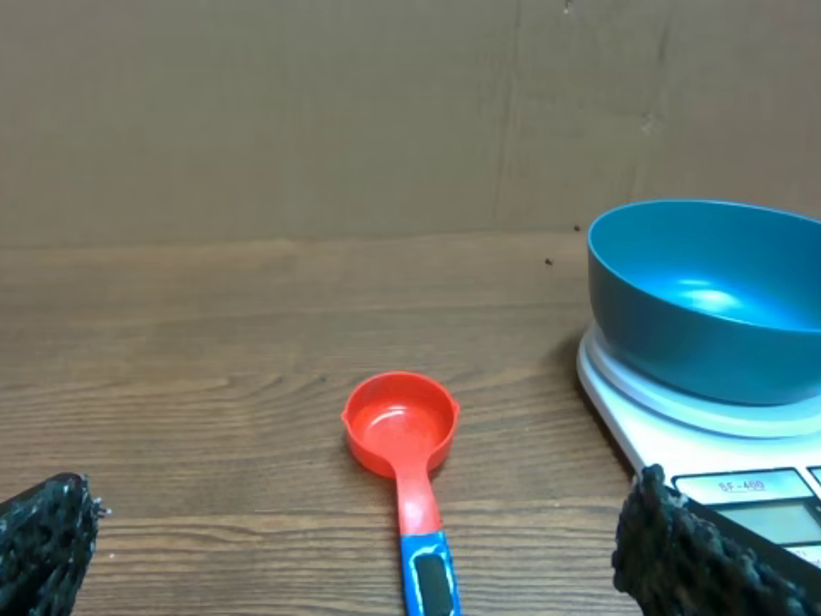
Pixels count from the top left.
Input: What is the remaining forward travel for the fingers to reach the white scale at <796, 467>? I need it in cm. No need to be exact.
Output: 15cm
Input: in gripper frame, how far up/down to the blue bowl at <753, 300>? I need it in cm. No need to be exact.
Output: 9cm down
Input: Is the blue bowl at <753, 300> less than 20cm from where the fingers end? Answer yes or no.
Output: no
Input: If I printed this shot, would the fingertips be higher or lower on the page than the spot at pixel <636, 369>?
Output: lower
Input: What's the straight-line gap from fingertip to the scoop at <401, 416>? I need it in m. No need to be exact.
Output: 0.25m
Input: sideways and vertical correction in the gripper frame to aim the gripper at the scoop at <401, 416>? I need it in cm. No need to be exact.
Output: 2cm right, 14cm down
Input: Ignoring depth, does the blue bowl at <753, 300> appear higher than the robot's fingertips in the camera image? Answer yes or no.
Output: yes
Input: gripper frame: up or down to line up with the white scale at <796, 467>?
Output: down
